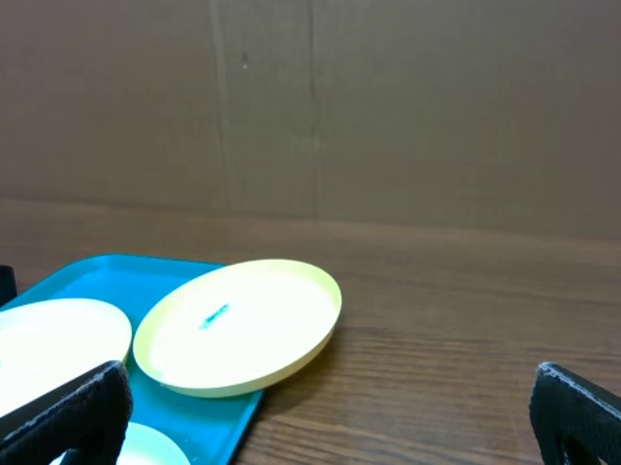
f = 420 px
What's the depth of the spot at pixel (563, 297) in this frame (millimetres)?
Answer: 434 mm from the camera.
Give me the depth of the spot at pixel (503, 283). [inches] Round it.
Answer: The spot at pixel (503, 283) sits about 18 in away.
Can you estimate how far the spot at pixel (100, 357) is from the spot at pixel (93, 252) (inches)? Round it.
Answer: Approximately 10 in.
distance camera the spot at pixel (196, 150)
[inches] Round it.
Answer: Roughly 27 in.
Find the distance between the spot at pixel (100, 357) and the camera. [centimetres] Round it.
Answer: The depth is 38 cm.
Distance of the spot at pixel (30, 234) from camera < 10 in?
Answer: No
